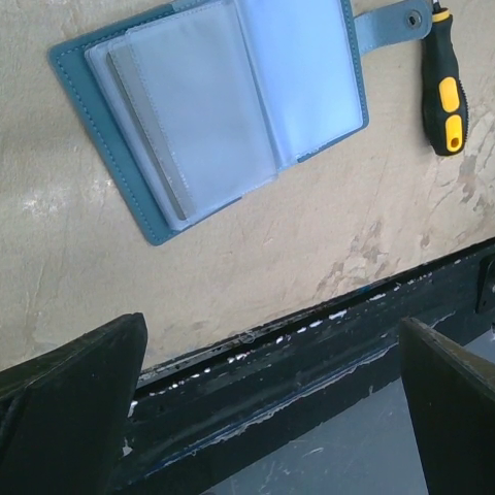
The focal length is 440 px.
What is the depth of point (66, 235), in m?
0.211
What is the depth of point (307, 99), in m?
0.251
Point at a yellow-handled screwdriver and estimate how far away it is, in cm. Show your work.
Position in the image: (446, 110)
Edges: (422, 77), (458, 77)
Size in the image = 458 − 422 = 36 px
Real size ≈ 2.4 cm
Depth = focal length × real size / size in the image = 440 × 2.4 / 36 = 29.3 cm
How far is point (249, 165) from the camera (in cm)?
23.9
